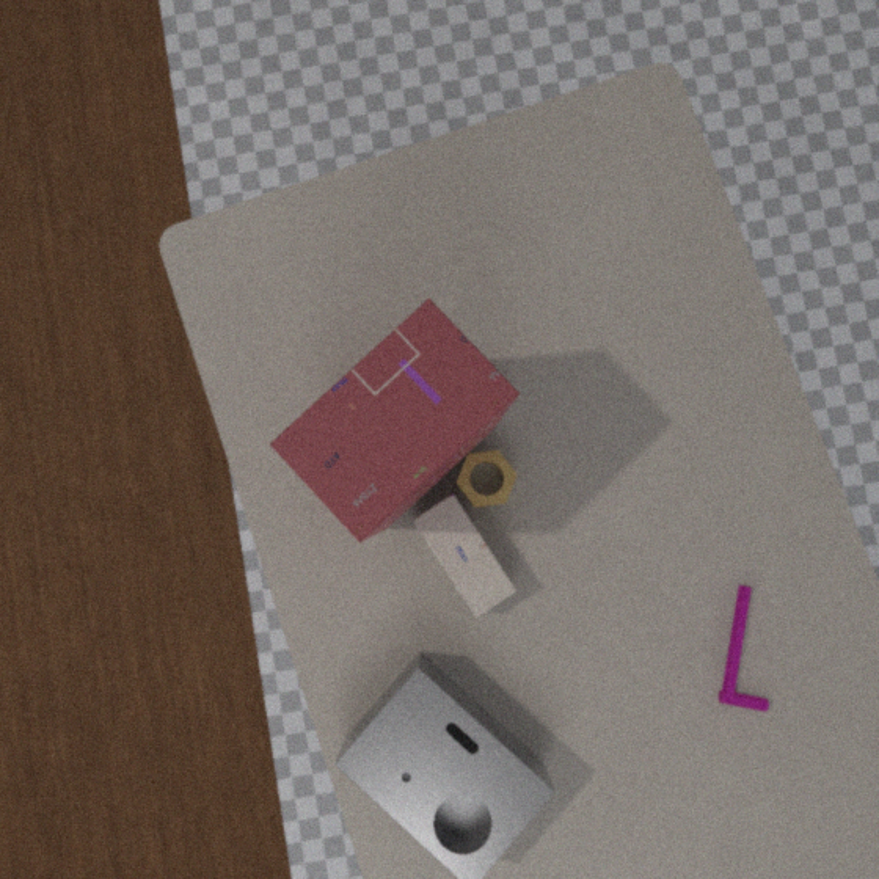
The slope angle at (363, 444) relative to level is 0°.
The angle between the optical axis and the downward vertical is 5°.
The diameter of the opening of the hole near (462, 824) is 3.8 cm.
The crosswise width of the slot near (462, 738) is 0.8 cm.
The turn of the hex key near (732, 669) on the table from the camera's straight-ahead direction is 13°.
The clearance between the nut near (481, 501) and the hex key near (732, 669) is 18.1 cm.
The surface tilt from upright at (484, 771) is 90°.
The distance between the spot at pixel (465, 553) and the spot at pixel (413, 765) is 14.1 cm.
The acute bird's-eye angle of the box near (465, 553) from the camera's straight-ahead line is 31°.
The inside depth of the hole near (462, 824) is 2.4 cm.
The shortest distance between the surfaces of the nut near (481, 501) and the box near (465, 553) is 0.7 cm.
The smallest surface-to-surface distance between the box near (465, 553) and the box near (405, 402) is 0.8 cm.
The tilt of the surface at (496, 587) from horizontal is 0°.
